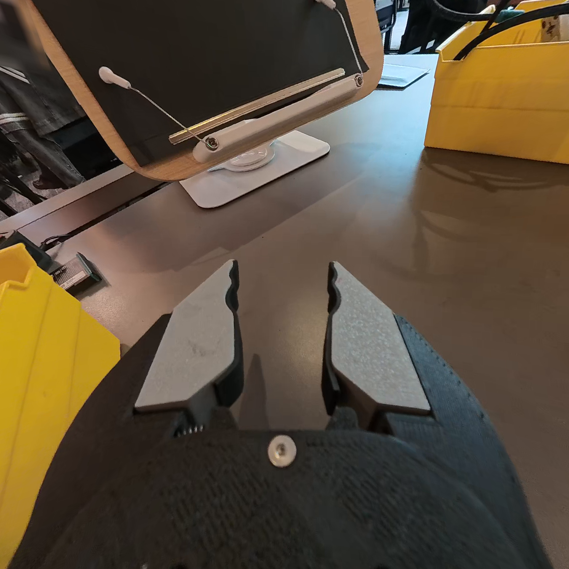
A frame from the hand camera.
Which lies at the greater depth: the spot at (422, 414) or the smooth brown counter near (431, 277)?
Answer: smooth brown counter near (431, 277)
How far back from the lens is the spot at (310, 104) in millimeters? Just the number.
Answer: 249
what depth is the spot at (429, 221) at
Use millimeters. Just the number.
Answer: 244
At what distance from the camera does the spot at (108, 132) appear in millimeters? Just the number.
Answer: 203
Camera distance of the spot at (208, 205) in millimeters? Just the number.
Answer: 324
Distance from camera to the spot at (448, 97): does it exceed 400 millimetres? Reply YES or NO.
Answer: NO
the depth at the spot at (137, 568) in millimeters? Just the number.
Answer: 37
